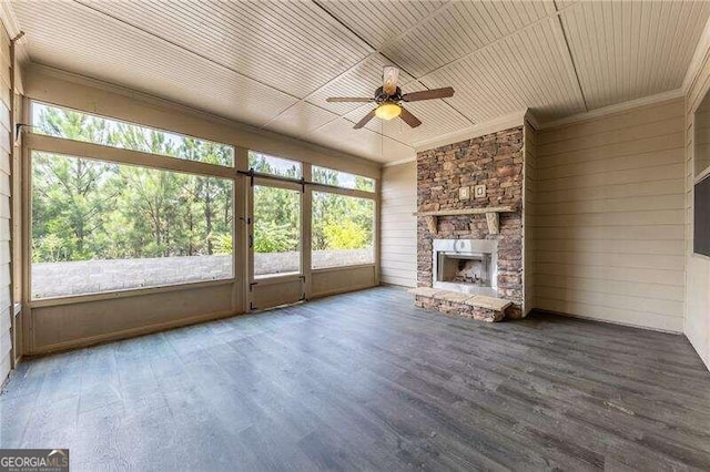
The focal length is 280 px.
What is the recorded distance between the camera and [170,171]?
3977mm

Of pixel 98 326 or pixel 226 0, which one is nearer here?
pixel 226 0

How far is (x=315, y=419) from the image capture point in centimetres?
199

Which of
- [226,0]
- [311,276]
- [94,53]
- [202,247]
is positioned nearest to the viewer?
[226,0]

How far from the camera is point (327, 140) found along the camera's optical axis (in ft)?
17.7

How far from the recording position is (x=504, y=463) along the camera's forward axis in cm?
161

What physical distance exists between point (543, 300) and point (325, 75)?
4769 mm

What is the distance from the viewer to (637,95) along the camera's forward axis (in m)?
3.72

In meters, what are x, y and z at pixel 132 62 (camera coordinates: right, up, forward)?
(-2.40, 1.87, 3.03)

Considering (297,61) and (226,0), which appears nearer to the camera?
(226,0)

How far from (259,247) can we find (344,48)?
3357mm

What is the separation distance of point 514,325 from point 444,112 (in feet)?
10.7

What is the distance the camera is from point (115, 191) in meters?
3.55

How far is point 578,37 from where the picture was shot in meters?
2.62

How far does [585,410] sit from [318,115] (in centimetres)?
449

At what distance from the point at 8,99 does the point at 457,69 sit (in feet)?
14.4

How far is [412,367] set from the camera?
9.04 feet

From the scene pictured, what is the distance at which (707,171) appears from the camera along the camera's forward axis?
8.96ft

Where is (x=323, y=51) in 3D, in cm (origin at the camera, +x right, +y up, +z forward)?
(-32, 188, 285)

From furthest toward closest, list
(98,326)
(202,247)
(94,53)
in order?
(202,247) > (98,326) > (94,53)

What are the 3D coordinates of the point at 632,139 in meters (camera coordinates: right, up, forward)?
(3.88, 1.35, 3.91)

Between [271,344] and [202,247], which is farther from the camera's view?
[202,247]

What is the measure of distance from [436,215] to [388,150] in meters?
1.84
